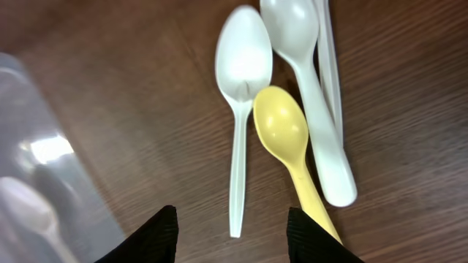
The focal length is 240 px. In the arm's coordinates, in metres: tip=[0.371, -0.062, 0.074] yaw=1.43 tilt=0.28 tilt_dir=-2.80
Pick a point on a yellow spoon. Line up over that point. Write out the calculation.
Yellow spoon: pixel (278, 115)
Where the gripper would land: (246, 158)
Gap right in the image ≈ 0.022 m
Gap up in the image ≈ 0.033 m
Image right, in the arm's axes = (cos(yaw), sin(yaw)) = (cos(1.43), sin(1.43)) = (0.140, 0.990)
Image up, in the arm's axes = (-sin(yaw), cos(yaw)) = (-0.990, 0.140)
Move = gap right × image right + gap up × image up = 0.022 × (0.140, 0.990) + 0.033 × (-0.990, 0.140) = (-0.030, 0.026) m
Target = tip + move = (0.371, -0.062) + (-0.030, 0.026) = (0.341, -0.036) m
Distance to move = √((-0.030)² + 0.026²) = 0.040 m
Lined up before moving (within 0.02 m)? 0.040 ≥ 0.02, so no
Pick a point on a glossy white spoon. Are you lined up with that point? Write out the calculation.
Glossy white spoon: pixel (31, 210)
Where the gripper would land: (246, 158)
Gap right in the image ≈ -0.199 m
Gap up in the image ≈ -0.064 m
Image right, in the arm's axes = (cos(yaw), sin(yaw)) = (cos(1.43), sin(1.43)) = (0.140, 0.990)
Image up, in the arm's axes = (-sin(yaw), cos(yaw)) = (-0.990, 0.140)
Move = gap right × image right + gap up × image up = -0.199 × (0.140, 0.990) + (-0.064) × (-0.990, 0.140) = (0.035, -0.206) m
Target = tip + move = (0.371, -0.062) + (0.035, -0.206) = (0.406, -0.268) m
Distance to move = √(0.035² + (-0.206)²) = 0.209 m
Lined up (within 0.02 m)? 0.209 ≥ 0.02, so no
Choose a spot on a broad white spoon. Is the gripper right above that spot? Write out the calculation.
Broad white spoon: pixel (244, 53)
Where the gripper would land: (246, 158)
Gap right in the image ≈ -0.002 m
Gap up in the image ≈ 0.072 m
Image right, in the arm's axes = (cos(yaw), sin(yaw)) = (cos(1.43), sin(1.43)) = (0.140, 0.990)
Image up, in the arm's axes = (-sin(yaw), cos(yaw)) = (-0.990, 0.140)
Move = gap right × image right + gap up × image up = -0.002 × (0.140, 0.990) + 0.072 × (-0.990, 0.140) = (-0.072, 0.008) m
Target = tip + move = (0.371, -0.062) + (-0.072, 0.008) = (0.299, -0.054) m
Distance to move = √((-0.072)² + 0.008²) = 0.072 m
Lined up (within 0.02 m)? 0.072 ≥ 0.02, so no
